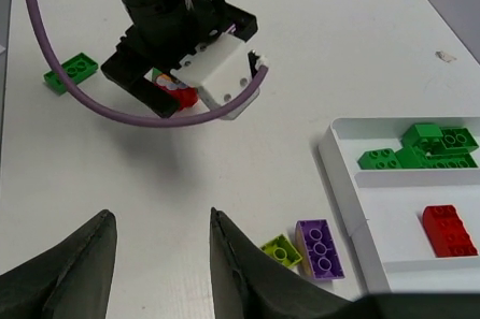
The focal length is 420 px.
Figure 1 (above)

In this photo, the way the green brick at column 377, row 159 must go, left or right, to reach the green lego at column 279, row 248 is left.
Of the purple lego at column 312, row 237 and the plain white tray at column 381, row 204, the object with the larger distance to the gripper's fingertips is the plain white tray.
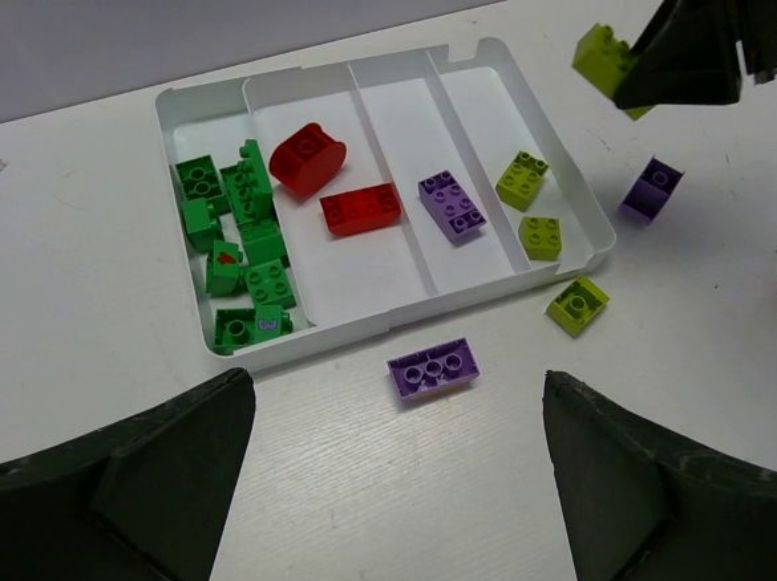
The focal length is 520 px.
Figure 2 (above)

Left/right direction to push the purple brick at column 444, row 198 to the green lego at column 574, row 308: right.
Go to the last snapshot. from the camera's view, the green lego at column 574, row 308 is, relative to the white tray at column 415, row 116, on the right.
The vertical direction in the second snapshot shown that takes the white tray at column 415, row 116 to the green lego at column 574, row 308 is down.
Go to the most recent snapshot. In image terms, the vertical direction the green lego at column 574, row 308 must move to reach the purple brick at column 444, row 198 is up.
